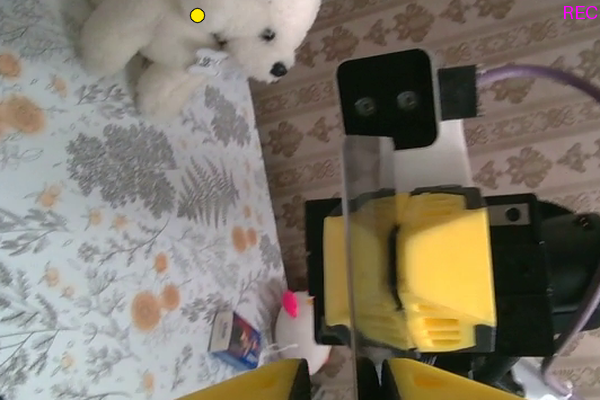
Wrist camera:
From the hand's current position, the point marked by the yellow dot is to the left.
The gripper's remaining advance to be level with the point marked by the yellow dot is thirty-six centimetres.
